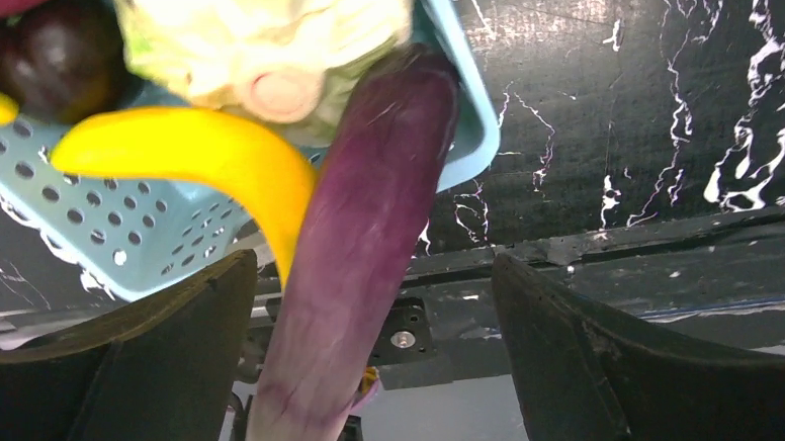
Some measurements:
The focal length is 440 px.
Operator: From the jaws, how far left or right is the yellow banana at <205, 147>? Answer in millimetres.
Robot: Left 69 millimetres.
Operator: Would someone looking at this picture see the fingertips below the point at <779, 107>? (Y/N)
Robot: Y.
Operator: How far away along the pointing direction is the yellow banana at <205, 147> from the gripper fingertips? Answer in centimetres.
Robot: 5.3 centimetres.
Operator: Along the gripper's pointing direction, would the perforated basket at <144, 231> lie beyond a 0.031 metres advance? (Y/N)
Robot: Y.
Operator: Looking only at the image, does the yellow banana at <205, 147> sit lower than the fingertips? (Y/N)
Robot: N.
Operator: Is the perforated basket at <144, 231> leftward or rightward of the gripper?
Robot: Left.
